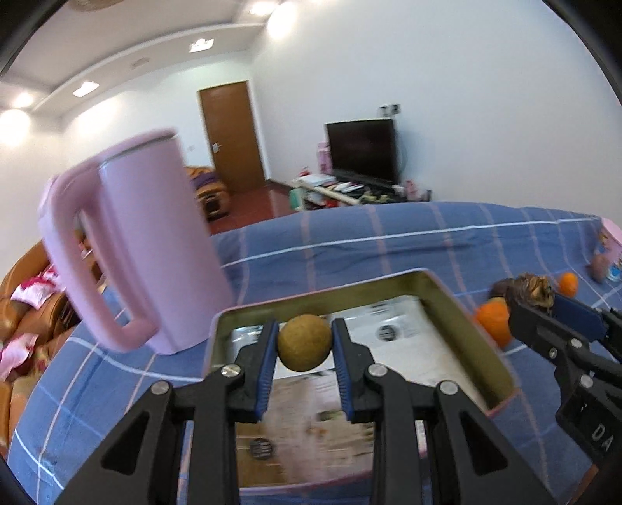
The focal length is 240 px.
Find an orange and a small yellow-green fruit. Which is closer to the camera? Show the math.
Orange: pixel (493, 314), depth ≈ 15.6 cm
Small yellow-green fruit: pixel (305, 339), depth ≈ 10.3 cm
Compare the depths: 10.3 < 15.6
Answer: small yellow-green fruit
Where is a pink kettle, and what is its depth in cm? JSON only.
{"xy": [132, 199], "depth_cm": 14.9}
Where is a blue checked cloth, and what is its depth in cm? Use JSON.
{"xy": [474, 246], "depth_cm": 25.3}
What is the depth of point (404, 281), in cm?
21.5
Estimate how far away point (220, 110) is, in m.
3.201
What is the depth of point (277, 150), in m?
3.318
